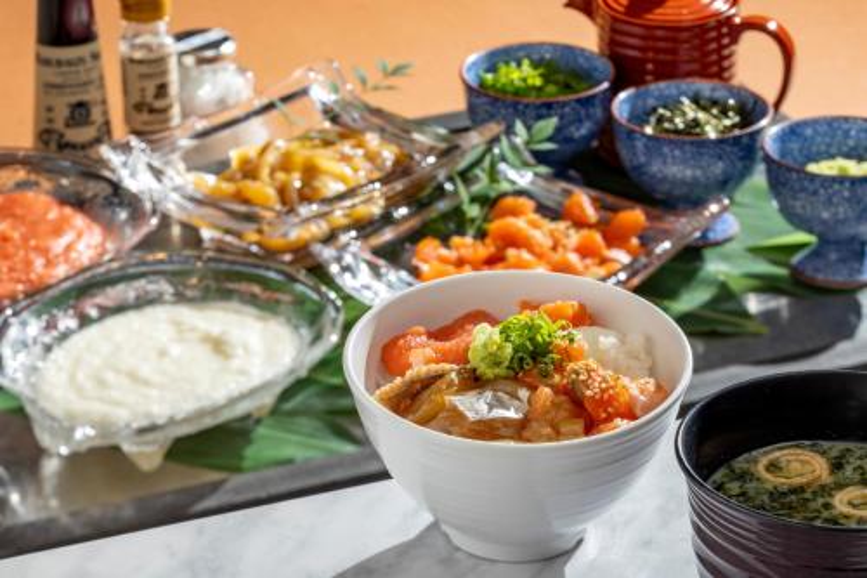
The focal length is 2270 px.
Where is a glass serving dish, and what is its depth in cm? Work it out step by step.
Pixel: (401, 233)
Edge pixels: (318, 254), (727, 205)
Apparent size = √((727 - 318)² + (254 - 205)²) = 412 px
Actual size ≈ 19.4 cm
Distance = focal length × actual size / apparent size = 2270 × 19.4 / 412 = 106.9 cm
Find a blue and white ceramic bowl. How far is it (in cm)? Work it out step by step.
Pixel: (689, 155)
Edge pixels: (612, 103), (744, 179)
Apparent size = √((744 - 612)² + (179 - 103)²) = 152 px
Actual size ≈ 7.3 cm
Distance = focal length × actual size / apparent size = 2270 × 7.3 / 152 = 109.0 cm
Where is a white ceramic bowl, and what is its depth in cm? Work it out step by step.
Pixel: (514, 472)
Edge pixels: (358, 407), (659, 438)
Apparent size = √((659 - 358)² + (438 - 407)²) = 303 px
Actual size ≈ 10.5 cm
Distance = focal length × actual size / apparent size = 2270 × 10.5 / 303 = 78.7 cm
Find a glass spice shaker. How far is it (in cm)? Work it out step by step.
Pixel: (210, 73)
Edge pixels: (200, 28), (219, 111)
Apparent size = √((219 - 200)² + (111 - 28)²) = 85 px
Actual size ≈ 4.6 cm
Distance = focal length × actual size / apparent size = 2270 × 4.6 / 85 = 122.8 cm
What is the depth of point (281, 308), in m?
1.007
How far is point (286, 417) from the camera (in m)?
0.968
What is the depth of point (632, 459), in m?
0.782
